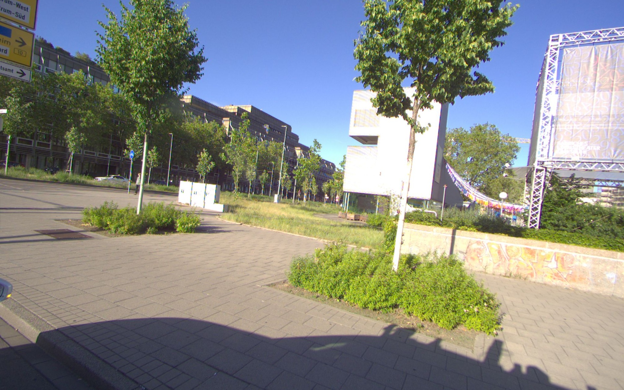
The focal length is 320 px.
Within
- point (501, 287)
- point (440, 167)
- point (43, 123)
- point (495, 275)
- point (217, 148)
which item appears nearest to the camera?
point (501, 287)

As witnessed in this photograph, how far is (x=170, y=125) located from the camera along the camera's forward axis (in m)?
8.97

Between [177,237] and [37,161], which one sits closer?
[177,237]

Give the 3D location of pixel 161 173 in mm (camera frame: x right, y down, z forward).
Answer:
(-36225, -6861, 76363)

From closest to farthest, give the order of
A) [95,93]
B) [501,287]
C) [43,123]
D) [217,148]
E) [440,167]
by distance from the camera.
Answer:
[501,287]
[440,167]
[43,123]
[95,93]
[217,148]

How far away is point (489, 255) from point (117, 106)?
60.3 metres

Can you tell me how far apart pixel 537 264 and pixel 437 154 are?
26.2 m

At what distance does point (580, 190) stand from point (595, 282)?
9.22m

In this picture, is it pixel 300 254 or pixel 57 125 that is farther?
pixel 57 125

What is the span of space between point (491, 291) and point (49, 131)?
72.2m

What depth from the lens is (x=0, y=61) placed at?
9019 millimetres

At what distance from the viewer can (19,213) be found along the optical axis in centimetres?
913

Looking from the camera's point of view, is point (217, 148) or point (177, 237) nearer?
point (177, 237)

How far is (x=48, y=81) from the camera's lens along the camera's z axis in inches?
1858

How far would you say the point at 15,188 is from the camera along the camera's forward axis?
1853 cm

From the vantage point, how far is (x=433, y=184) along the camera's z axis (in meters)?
31.7

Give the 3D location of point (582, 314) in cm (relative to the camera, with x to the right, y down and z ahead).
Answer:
(440, 173, 524)

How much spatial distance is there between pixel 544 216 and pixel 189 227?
14511 mm

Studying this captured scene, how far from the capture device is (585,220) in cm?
1239

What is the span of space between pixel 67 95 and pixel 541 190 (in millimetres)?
63785

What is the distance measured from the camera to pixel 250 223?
477 inches

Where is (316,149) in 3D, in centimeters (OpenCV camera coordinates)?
(30, -621, 3801)

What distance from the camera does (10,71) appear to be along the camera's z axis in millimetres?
9076
